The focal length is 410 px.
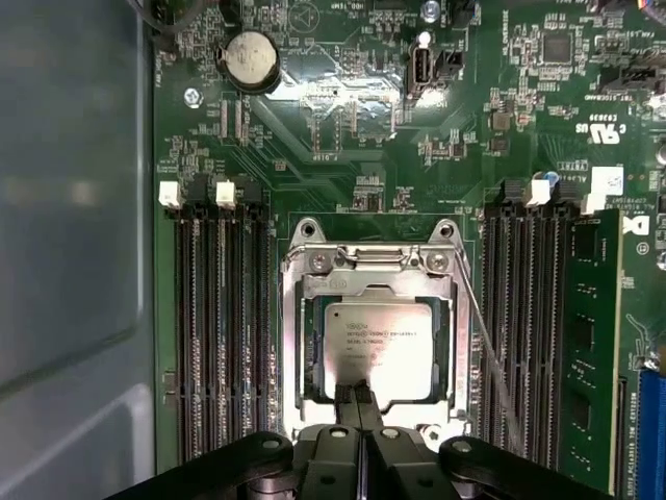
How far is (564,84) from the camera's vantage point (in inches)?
6.52

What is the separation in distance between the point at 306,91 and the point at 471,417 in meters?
0.149

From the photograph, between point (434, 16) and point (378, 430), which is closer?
point (378, 430)

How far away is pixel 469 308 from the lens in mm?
167

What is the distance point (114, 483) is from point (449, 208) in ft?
0.538

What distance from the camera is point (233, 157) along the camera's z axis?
16.6cm

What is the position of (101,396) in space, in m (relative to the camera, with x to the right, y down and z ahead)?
(-0.076, 0.046, 0.135)

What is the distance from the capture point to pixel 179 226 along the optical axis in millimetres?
160

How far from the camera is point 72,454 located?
4.75 inches

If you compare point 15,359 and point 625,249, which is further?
point 625,249

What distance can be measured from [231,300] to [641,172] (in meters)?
0.175

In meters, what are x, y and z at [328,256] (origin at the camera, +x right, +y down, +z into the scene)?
(-0.001, 0.000, 0.161)

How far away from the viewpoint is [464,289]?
6.52 inches

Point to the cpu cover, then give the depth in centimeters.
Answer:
(290, 349), 16.7 centimeters

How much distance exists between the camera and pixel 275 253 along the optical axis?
0.167 metres

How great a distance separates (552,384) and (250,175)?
0.492ft

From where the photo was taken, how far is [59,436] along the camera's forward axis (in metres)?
0.114

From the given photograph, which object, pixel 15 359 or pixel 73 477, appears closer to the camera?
pixel 15 359
